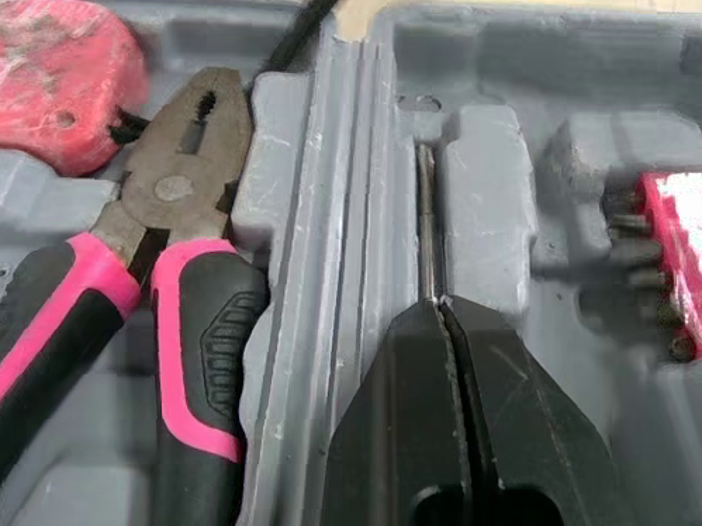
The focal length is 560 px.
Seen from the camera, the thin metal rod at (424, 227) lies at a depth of 116 mm.
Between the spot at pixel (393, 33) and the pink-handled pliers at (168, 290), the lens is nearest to the pink-handled pliers at (168, 290).
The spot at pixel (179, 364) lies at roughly 95 mm from the camera.
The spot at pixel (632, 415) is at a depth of 100 mm.
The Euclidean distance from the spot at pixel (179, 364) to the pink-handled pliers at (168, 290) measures 15 mm.
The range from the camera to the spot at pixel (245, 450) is 91 mm.
